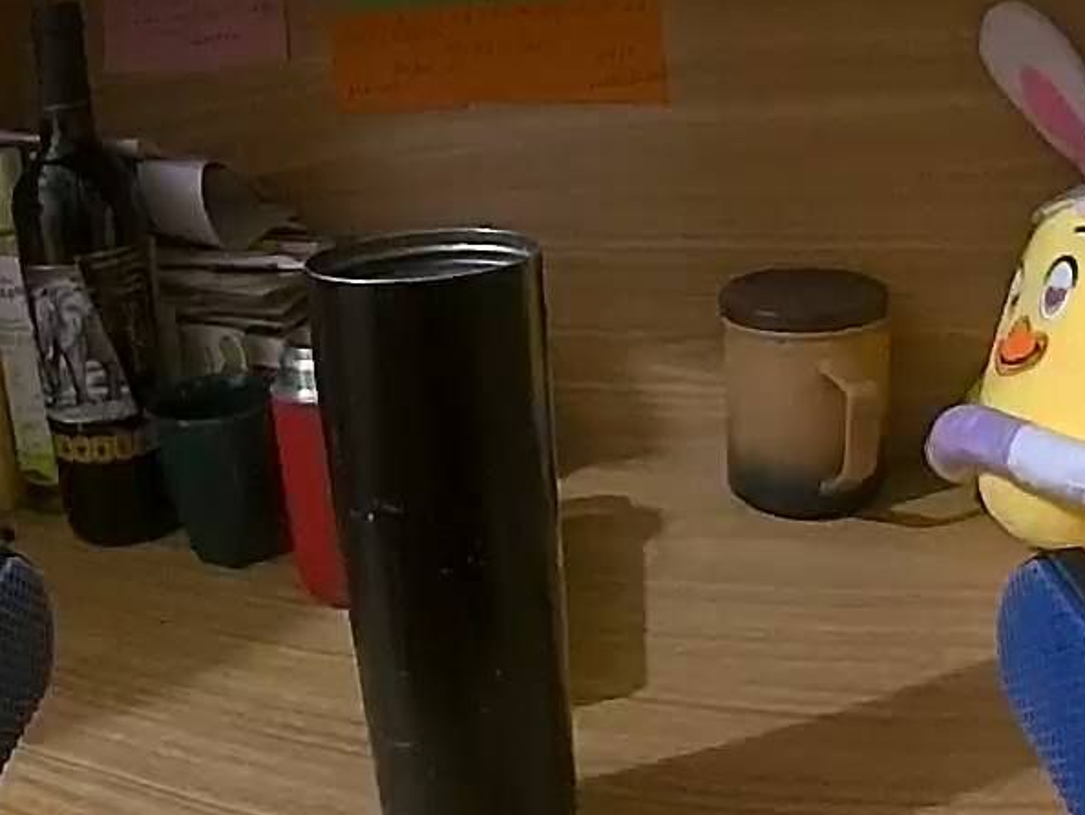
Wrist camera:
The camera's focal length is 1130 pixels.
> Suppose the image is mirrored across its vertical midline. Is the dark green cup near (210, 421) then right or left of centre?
right
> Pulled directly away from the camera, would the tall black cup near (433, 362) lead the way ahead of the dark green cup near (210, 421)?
no
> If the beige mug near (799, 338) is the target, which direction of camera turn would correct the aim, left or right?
right
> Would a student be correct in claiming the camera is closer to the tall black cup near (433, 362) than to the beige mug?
yes
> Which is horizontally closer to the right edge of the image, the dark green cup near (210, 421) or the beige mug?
the beige mug
